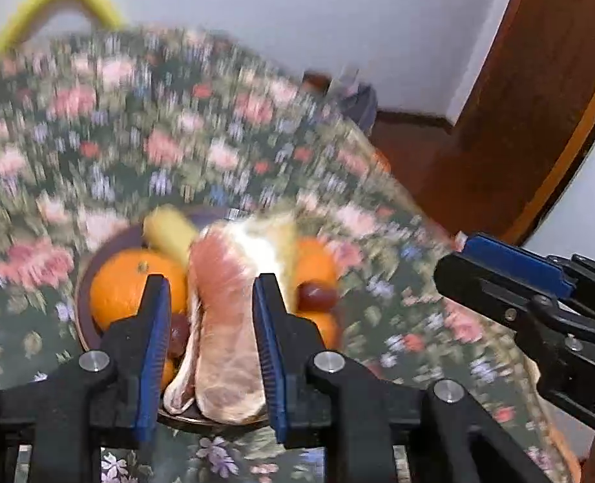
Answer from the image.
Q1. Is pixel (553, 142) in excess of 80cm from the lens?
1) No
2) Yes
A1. 2) Yes

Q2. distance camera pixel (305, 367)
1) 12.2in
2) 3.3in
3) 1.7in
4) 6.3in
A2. 2) 3.3in

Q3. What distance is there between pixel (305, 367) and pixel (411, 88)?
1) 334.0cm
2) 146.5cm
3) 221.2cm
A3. 3) 221.2cm

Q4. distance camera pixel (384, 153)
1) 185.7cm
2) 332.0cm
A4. 1) 185.7cm

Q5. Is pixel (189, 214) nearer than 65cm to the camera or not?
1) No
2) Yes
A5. 2) Yes

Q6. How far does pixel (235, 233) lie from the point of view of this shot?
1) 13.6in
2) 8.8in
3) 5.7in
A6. 2) 8.8in

